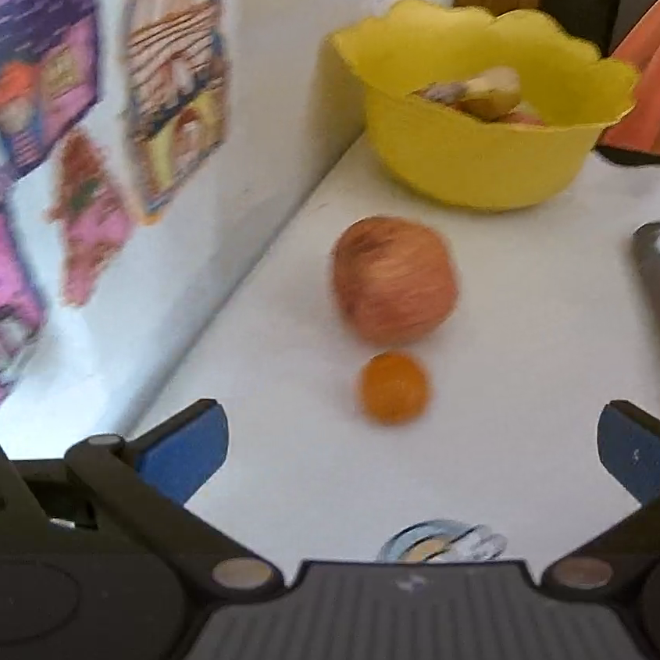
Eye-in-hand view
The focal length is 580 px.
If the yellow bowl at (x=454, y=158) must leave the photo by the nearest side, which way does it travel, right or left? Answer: right
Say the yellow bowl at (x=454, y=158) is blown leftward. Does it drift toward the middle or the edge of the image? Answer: the middle
